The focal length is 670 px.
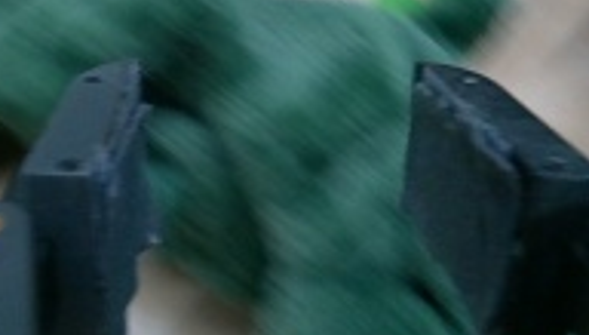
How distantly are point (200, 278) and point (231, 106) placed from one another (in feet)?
0.135

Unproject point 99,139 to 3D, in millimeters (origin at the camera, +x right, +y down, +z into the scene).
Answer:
(-23, -3, 77)

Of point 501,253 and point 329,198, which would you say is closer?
point 501,253

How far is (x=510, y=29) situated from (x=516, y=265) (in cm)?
18.7

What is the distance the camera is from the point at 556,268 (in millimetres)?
80

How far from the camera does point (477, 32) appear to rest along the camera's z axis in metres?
0.231

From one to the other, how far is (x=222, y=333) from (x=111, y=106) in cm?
8.8

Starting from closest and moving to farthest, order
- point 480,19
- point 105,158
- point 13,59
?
point 105,158 → point 13,59 → point 480,19

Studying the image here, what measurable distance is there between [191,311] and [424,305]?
5.7cm

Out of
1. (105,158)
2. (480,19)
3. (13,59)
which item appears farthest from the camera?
(480,19)

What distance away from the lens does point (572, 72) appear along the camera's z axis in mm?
246

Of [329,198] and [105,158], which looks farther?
[329,198]

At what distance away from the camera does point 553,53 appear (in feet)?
0.816

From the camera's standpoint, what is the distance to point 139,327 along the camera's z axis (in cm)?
15.4

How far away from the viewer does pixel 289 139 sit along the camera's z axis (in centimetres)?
14.6

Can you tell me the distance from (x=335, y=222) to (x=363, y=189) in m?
0.011

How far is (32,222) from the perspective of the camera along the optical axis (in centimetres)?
7.0

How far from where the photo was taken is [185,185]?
144mm

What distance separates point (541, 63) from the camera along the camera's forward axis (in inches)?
9.61

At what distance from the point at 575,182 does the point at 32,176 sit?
0.058 m

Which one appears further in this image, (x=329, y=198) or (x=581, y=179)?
(x=329, y=198)

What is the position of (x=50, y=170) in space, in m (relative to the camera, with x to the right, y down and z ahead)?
(-0.027, 0.000, 0.071)

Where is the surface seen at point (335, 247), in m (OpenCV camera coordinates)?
(0.008, 0.015, 0.134)
